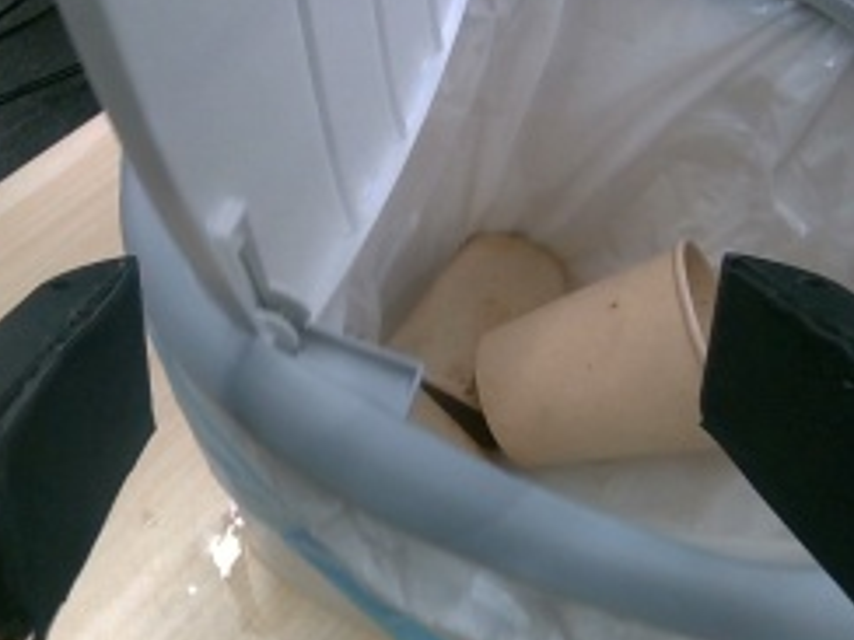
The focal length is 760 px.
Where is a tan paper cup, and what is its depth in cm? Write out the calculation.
Location: (593, 365)
Opposite edges: (591, 284), (609, 454)
Span in pixels = √((609 - 591)² + (454 - 284)²) = 171 px
Physical span ≈ 5.9 cm
Distance from the camera = focal length × physical span / span in pixels = 760 × 5.9 / 171 = 26.2 cm
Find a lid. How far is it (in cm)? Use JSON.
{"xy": [222, 78], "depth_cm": 11.9}
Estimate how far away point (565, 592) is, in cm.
12.0
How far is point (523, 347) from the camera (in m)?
0.280
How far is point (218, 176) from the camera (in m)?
0.121
